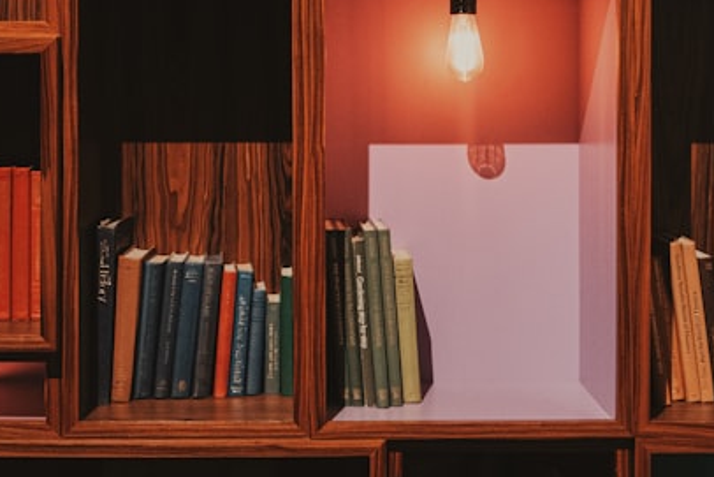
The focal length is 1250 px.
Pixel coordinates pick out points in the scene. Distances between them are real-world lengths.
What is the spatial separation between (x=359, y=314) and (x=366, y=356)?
74mm

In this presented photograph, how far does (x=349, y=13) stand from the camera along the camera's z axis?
231 centimetres

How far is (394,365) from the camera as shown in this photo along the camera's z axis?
216 cm

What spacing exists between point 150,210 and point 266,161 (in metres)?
0.24

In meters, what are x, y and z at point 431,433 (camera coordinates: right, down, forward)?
(0.12, 0.32, 2.09)

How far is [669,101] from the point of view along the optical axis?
2.38 metres

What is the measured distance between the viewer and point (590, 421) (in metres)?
2.11

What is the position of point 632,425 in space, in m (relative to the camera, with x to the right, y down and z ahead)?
(0.45, 0.30, 2.11)

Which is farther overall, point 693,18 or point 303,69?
point 693,18

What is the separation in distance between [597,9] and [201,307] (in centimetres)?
85

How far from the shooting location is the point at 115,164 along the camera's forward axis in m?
2.31

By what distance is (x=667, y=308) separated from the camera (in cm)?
222

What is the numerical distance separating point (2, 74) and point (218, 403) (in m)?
0.74

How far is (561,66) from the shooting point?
7.69 feet

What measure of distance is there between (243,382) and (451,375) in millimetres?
405

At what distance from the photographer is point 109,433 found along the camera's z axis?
205 centimetres

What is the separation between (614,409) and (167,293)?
0.77 metres

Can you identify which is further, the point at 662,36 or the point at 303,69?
the point at 662,36

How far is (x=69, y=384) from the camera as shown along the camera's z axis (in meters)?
2.03

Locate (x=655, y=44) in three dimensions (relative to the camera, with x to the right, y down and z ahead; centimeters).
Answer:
(56, -37, 238)
